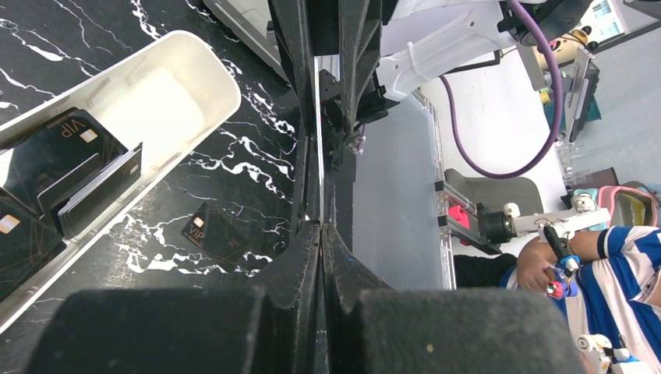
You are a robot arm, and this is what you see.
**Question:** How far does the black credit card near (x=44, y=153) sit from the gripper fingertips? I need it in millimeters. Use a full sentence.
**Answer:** The black credit card near (x=44, y=153) lies roughly 256 millimeters from the fingertips.

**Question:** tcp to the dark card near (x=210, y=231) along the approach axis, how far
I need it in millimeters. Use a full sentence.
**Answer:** The forward distance from the fingertips along the tool axis to the dark card near (x=210, y=231) is 146 millimeters.

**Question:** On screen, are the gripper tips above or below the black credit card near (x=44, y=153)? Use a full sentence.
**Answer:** The gripper tips appear below the black credit card near (x=44, y=153) in the image.

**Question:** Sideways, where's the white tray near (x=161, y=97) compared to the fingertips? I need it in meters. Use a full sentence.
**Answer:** Laterally, the white tray near (x=161, y=97) lies away from the gripper tips by 0.197 meters left.

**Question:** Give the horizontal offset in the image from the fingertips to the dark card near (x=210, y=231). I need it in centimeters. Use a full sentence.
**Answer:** To be in line with the dark card near (x=210, y=231), the fingertips should slide 13.9 centimeters left.

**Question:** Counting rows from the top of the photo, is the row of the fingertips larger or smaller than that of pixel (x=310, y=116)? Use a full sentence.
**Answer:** The row number is larger for the fingertips.

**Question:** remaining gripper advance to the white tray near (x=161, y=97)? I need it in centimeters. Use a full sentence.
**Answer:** Counting only the direction the gripper points, the white tray near (x=161, y=97) is ahead of the jaw tips by 26.8 centimeters.

